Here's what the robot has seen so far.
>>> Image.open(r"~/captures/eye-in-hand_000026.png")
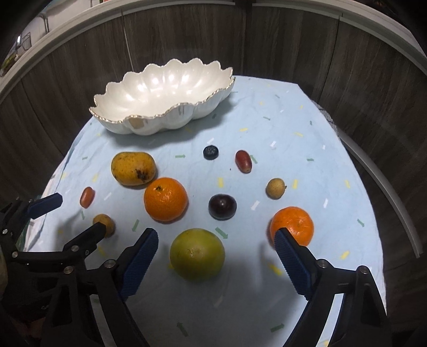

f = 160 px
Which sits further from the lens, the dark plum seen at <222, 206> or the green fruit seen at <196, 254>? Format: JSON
{"estimate": "dark plum"}

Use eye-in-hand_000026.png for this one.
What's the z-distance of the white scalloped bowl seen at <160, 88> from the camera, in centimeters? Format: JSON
{"estimate_cm": 33.8}

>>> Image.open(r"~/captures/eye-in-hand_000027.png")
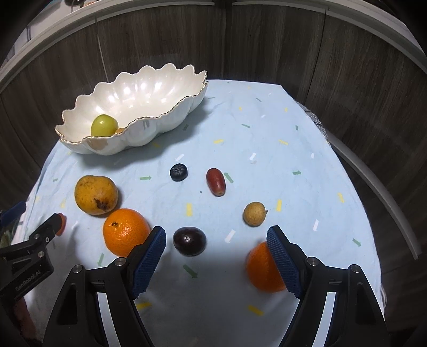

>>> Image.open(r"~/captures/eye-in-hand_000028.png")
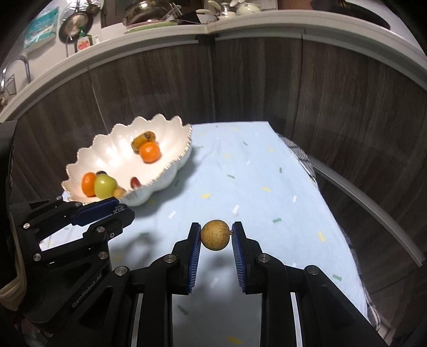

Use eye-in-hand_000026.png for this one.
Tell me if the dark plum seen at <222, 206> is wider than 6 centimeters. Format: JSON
{"estimate": false}

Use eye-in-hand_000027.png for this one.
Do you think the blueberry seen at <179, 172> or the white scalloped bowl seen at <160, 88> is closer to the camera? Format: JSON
{"estimate": "blueberry"}

